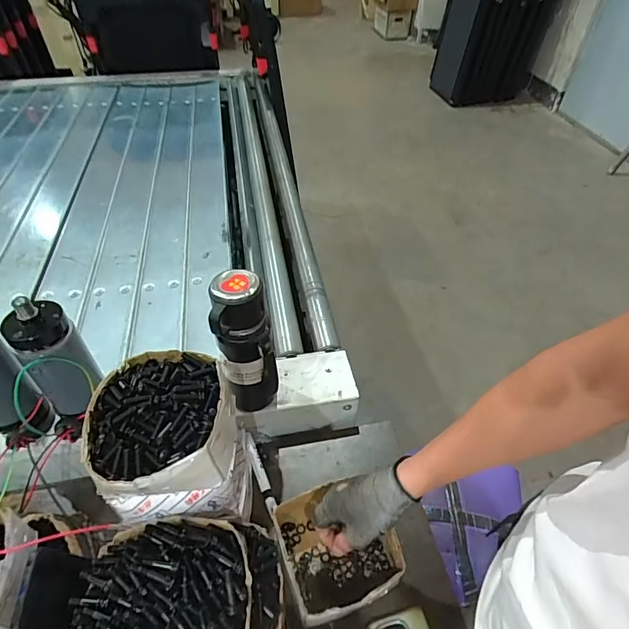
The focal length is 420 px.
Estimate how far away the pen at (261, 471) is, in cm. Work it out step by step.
Edge pixels: (246, 433), (274, 512)
Actual size across the view ≈ 12.8 cm
Size in the image = √((274 − 246)² + (512 − 433)²) = 84 px
Depth = focal length × actual size / size in the image = 420 × 12.8 / 84 = 64.0 cm
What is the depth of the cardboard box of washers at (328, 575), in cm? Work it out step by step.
Edge pixels: (315, 487), (359, 609)
Actual size across the view ≈ 17.2 cm
Size in the image = √((359 − 315)² + (609 − 487)²) = 130 px
Depth = focal length × actual size / size in the image = 420 × 17.2 / 130 = 55.6 cm
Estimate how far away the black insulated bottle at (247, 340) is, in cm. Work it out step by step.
Edge pixels: (229, 270), (255, 411)
Actual size across the view ≈ 20.3 cm
Size in the image = √((255 − 229)² + (411 − 270)²) = 143 px
Depth = focal length × actual size / size in the image = 420 × 20.3 / 143 = 59.6 cm
